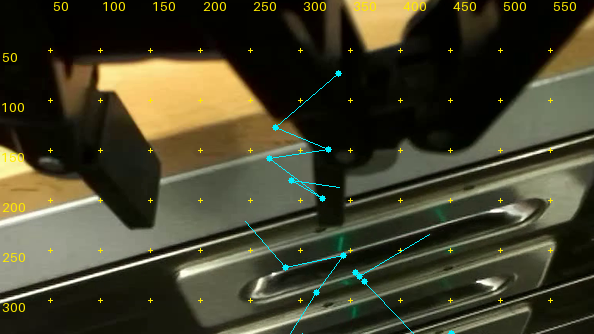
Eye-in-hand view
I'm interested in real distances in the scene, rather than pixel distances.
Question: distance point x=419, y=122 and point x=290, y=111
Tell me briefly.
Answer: About 2.8 cm apart.

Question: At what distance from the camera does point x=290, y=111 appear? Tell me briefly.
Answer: The camera is 10.1 cm from point x=290, y=111.

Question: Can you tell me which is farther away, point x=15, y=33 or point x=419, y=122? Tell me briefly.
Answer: Point x=419, y=122 is farther.

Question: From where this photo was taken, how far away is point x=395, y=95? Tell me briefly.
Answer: Approximately 11.6 cm.

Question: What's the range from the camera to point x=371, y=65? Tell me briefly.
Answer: Point x=371, y=65 sits about 12.3 cm away.

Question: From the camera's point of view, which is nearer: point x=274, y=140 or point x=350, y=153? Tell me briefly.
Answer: Point x=350, y=153 is nearer the lens.

